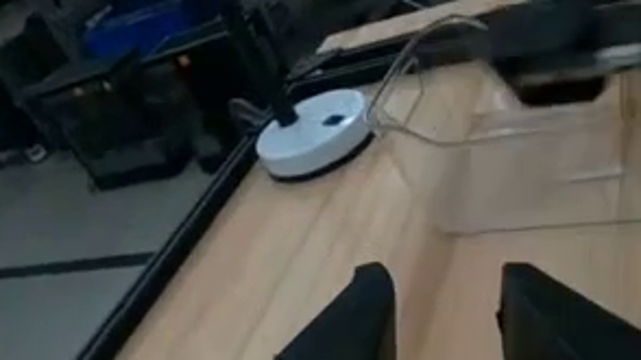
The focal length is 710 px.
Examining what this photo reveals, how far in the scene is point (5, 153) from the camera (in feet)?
14.406

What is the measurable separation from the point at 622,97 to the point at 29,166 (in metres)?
4.182

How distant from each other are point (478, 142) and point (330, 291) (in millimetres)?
186

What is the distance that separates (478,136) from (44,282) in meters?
2.630

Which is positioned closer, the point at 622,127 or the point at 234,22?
the point at 622,127

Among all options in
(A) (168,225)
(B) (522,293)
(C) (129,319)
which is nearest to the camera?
(B) (522,293)

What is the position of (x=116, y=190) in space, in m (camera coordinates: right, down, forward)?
(-0.943, 0.050, 3.371)

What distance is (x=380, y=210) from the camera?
0.590 metres

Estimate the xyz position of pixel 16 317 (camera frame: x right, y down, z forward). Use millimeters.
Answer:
(-1149, 522, 2766)

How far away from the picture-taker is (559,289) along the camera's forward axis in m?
0.092

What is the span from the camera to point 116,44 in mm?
3517

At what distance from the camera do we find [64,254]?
304.6cm

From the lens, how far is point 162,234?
2.793 metres

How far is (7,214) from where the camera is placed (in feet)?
12.304

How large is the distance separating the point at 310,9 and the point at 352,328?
13.381 ft

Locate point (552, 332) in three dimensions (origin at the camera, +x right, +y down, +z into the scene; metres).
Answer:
(0.026, 0.017, 0.078)

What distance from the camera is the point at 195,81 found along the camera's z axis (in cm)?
280.2

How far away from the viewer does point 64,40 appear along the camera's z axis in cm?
363.8

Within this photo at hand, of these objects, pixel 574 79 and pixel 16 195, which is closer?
pixel 574 79

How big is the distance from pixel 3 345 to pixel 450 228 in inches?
98.24

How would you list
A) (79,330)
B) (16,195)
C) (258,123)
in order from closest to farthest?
(258,123) → (79,330) → (16,195)

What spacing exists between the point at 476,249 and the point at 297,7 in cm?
385.6
